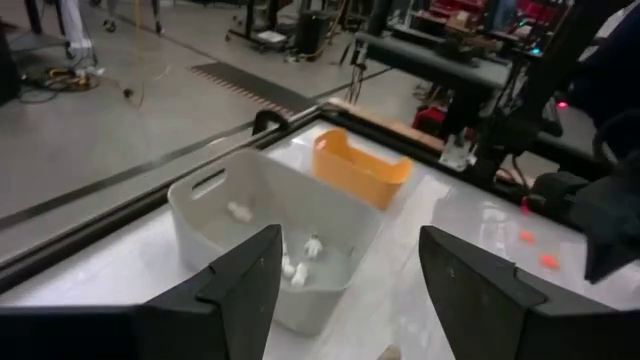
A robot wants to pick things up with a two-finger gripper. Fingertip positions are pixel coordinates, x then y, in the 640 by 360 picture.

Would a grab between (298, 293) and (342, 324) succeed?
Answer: No

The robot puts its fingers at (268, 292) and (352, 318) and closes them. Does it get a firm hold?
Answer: Yes

